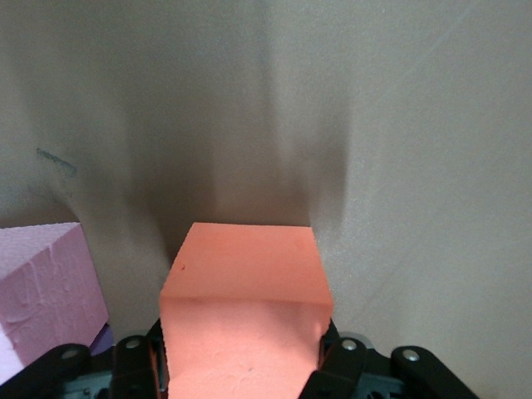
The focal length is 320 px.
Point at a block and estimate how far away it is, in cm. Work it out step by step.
Location: (246, 299)
Edges: (160, 310), (332, 310)
Apparent size = 332 - 160 = 172 px
Actual size ≈ 5.9 cm
Distance = focal length × actual size / apparent size = 320 × 5.9 / 172 = 11.0 cm
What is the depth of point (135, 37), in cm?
13.7
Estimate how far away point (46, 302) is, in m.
0.14
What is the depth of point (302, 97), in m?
0.14
